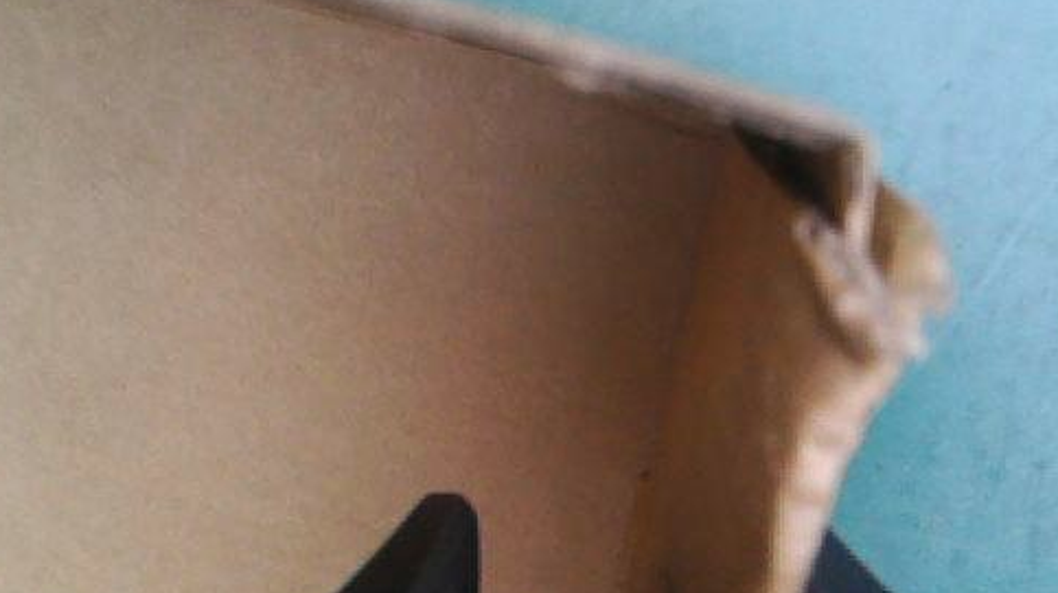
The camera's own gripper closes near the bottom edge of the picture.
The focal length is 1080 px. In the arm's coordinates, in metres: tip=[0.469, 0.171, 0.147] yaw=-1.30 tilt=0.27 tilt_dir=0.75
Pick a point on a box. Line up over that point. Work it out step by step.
Box: at (288, 241)
Where the gripper would land: (649, 449)
Error right in the picture ≈ -0.060 m
Error up in the picture ≈ 0.031 m
Picture right, in the arm's axes = (cos(yaw), sin(yaw)) = (cos(-1.30), sin(-1.30)) = (0.267, -0.964)
Picture up, in the arm's axes = (-sin(yaw), cos(yaw)) = (0.964, 0.267)
Move = error right × picture right + error up × picture up = -0.060 × (0.267, -0.964) + 0.031 × (0.964, 0.267) = (0.014, 0.066) m
Target = tip + move = (0.469, 0.171) + (0.014, 0.066) = (0.483, 0.237) m
Distance to move = √(0.014² + 0.066²) = 0.067 m
Lined up to begin with (within 0.02 m)? 0.067 ≥ 0.02, so no
